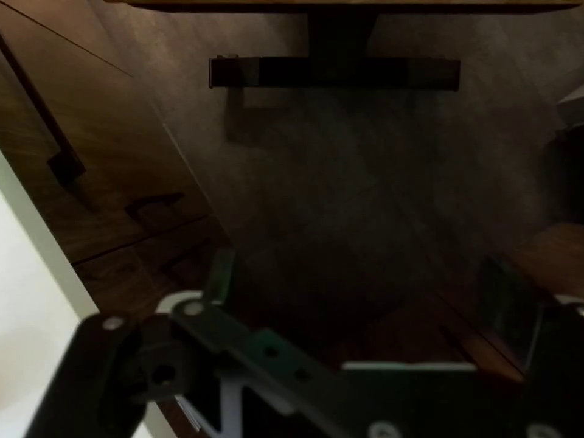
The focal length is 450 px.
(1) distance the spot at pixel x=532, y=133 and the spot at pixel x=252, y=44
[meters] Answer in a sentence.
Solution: The spot at pixel x=532, y=133 and the spot at pixel x=252, y=44 are 0.79 m apart.
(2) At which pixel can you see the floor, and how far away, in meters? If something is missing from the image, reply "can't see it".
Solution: x=353, y=200, 1.26 m
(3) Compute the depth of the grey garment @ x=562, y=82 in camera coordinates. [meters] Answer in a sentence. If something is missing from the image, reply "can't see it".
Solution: can't see it
